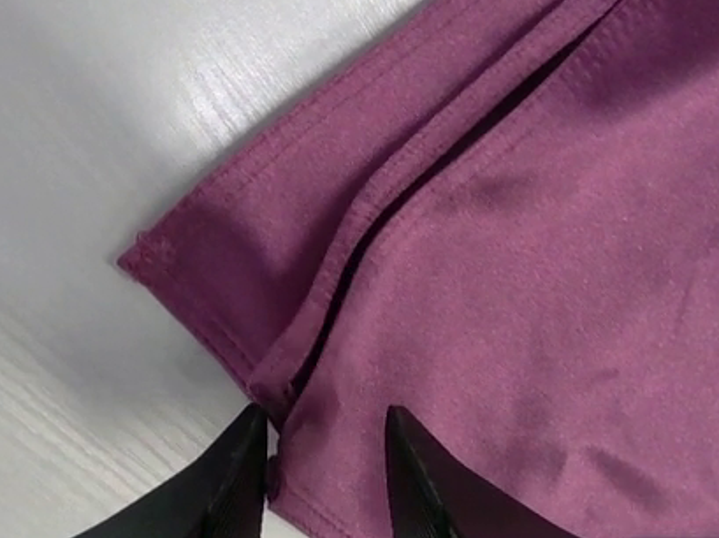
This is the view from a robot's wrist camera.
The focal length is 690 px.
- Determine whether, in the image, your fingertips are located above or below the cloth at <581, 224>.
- The fingertips appear below the cloth at <581, 224> in the image.
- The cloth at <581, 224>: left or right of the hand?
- Easy: right.
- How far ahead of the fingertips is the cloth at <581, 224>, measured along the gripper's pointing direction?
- Around 49 millimetres forward.
